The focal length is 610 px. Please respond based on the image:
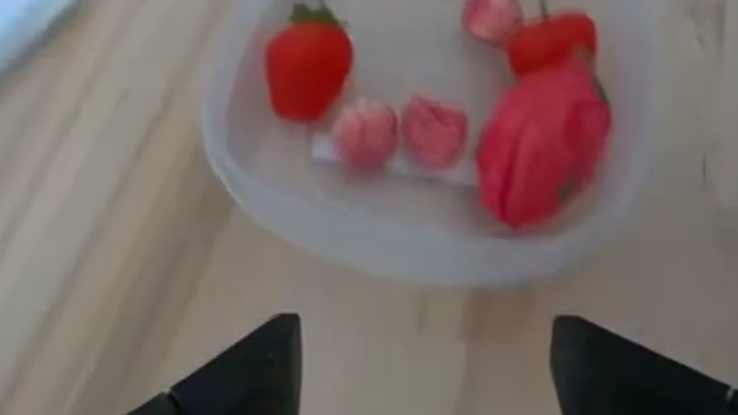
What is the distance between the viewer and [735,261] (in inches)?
10.05

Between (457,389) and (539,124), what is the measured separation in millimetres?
105

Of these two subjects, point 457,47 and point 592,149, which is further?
point 457,47

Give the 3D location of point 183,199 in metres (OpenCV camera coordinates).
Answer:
(-0.081, -0.003, 0.266)

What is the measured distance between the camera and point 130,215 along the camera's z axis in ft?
0.861

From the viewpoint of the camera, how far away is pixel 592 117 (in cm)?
22.6

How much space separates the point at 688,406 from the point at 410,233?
14.7 centimetres

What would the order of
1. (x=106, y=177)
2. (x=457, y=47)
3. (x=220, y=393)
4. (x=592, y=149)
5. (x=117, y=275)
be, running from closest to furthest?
(x=220, y=393), (x=592, y=149), (x=117, y=275), (x=106, y=177), (x=457, y=47)

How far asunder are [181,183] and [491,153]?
13.5 cm

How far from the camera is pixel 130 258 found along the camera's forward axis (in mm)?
253

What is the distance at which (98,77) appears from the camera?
11.63 inches

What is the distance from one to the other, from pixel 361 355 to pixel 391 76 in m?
0.135

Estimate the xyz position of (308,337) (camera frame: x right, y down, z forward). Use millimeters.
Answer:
(-24, 52, 239)

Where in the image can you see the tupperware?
[406,220]

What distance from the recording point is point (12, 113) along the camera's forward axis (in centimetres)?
28.6

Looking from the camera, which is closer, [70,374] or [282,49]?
[70,374]

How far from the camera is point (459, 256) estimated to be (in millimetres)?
208

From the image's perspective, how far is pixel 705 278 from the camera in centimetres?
25.2

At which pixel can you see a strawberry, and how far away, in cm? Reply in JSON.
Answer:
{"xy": [308, 66], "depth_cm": 25.9}
